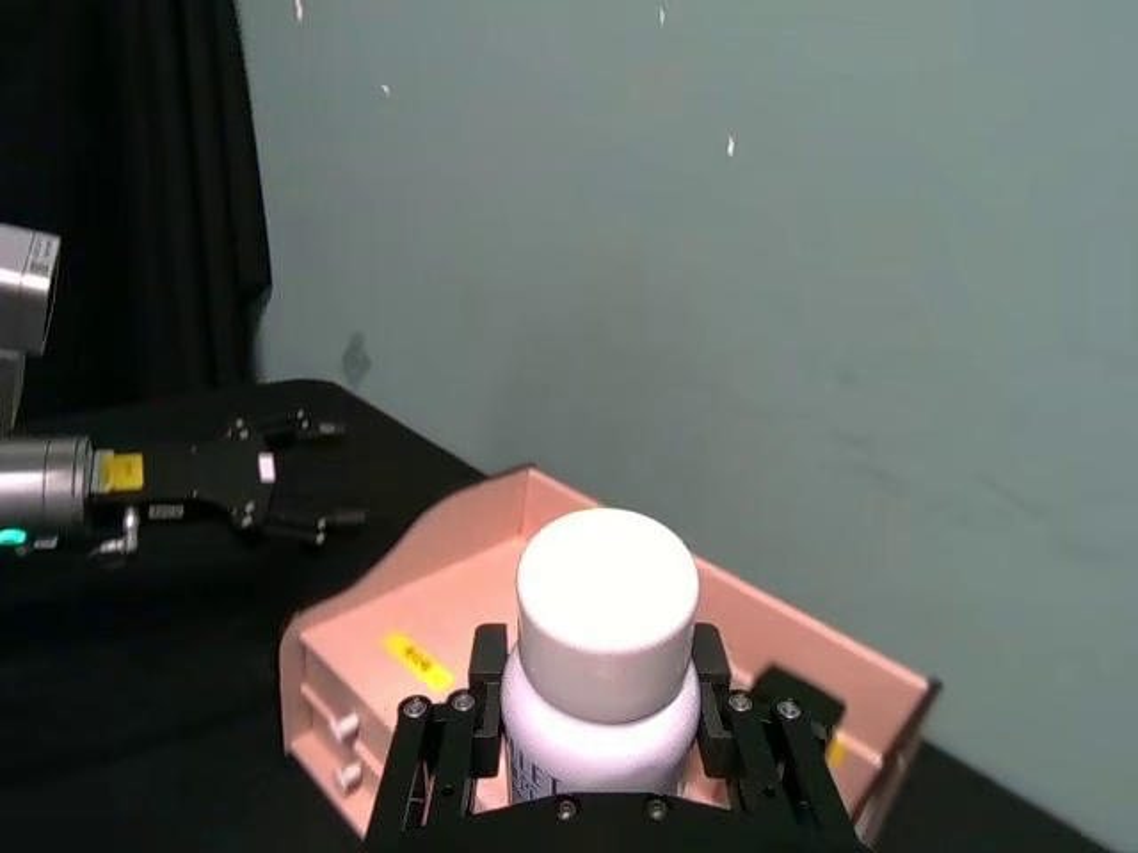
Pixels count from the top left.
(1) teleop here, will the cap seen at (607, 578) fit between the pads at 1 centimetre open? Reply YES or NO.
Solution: NO
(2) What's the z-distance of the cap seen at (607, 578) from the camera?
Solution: 11.2 centimetres
